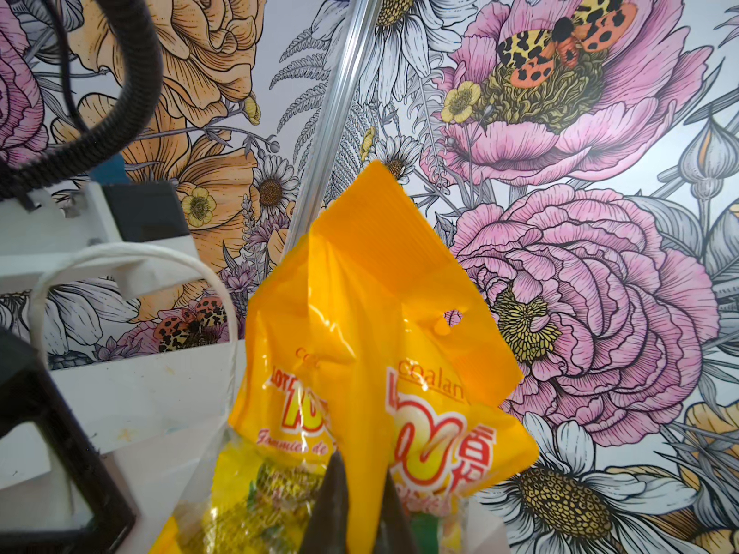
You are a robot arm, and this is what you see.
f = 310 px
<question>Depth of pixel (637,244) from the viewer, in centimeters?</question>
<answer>38.5</answer>
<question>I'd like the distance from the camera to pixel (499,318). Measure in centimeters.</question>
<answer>47.4</answer>
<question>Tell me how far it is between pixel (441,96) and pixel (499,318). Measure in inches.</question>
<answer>14.0</answer>
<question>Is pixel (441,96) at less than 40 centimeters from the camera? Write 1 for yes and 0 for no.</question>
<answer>0</answer>
